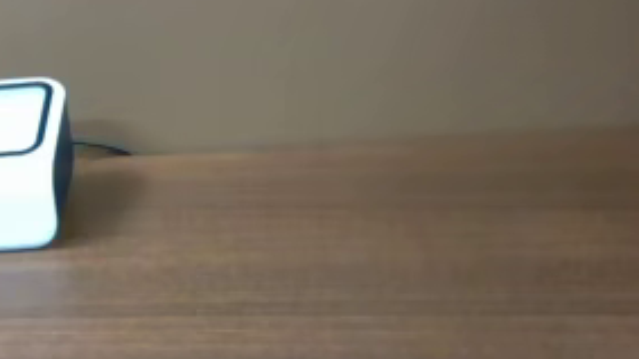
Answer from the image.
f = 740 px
[request] Is the spot at pixel (409,168) in front of the spot at pixel (116,301), as seen from the camera?
[a] Yes
[b] No
[reply] [b] No
[request] Is the spot at pixel (556,143) in front of the spot at pixel (19,202), as seen from the camera?
[a] Yes
[b] No
[reply] [b] No
[request] Is the spot at pixel (486,229) in front of the spot at pixel (610,30), as seen from the camera?
[a] No
[b] Yes
[reply] [b] Yes
[request] Please compute the straight-line distance between the spot at pixel (610,30) and the spot at pixel (116,301).
[a] 61.7 centimeters
[b] 31.4 centimeters
[c] 44.0 centimeters
[reply] [c] 44.0 centimeters
